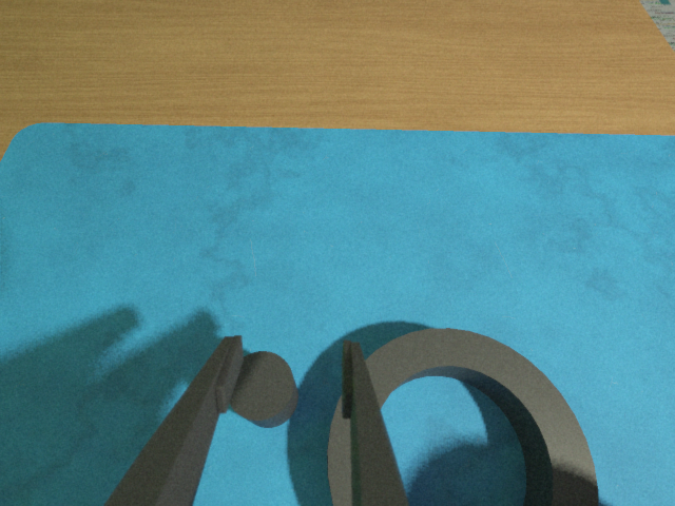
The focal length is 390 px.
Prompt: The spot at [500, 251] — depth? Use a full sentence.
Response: In this image, the depth of the spot at [500, 251] is roughly 9.5 inches.

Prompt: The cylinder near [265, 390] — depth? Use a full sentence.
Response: In this image, the depth of the cylinder near [265, 390] is roughly 6.4 inches.

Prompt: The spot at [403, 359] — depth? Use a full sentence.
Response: In this image, the depth of the spot at [403, 359] is roughly 7.2 inches.

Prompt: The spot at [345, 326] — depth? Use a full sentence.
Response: In this image, the depth of the spot at [345, 326] is roughly 8.4 inches.

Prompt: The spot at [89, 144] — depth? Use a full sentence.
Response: In this image, the depth of the spot at [89, 144] is roughly 10.6 inches.

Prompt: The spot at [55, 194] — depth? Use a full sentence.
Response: In this image, the depth of the spot at [55, 194] is roughly 9.8 inches.

